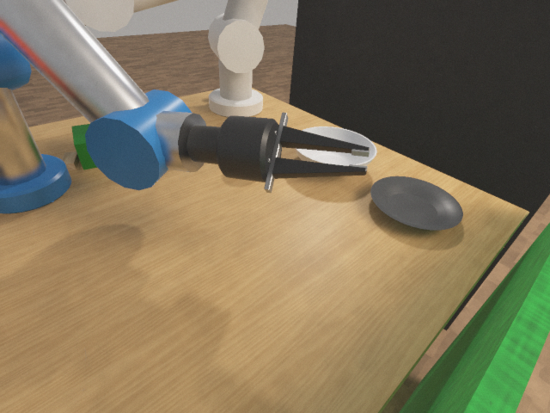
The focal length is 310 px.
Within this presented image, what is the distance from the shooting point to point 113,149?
1.167 feet

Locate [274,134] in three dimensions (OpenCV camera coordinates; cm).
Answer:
(0.0, -8.0, 34.4)

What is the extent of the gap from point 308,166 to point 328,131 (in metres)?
0.35

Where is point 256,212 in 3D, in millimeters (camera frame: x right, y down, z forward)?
(-29, 10, 486)

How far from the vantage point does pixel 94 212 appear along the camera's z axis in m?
0.46

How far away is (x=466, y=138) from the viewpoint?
77.1 cm

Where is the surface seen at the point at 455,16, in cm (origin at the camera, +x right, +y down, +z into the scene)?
(40.4, -42.5, 69.3)

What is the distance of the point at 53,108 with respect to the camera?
2249mm

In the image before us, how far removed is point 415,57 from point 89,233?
0.82 metres

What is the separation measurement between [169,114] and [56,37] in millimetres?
127

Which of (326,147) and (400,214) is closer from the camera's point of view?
(326,147)

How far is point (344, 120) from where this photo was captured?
1.02 metres

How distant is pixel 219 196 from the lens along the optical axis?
0.51 m

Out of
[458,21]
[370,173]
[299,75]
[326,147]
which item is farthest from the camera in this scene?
[299,75]

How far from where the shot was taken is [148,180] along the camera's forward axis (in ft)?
1.22

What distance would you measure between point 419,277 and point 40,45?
50.4cm

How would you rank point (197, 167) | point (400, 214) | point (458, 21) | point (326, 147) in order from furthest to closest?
point (458, 21) > point (400, 214) > point (197, 167) > point (326, 147)

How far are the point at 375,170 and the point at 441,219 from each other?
0.545 feet

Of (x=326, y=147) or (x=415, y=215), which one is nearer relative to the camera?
(x=326, y=147)

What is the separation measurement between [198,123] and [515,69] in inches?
26.87

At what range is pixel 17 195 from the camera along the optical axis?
0.43 meters

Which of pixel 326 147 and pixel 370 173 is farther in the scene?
pixel 370 173

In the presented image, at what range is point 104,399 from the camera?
0.27m
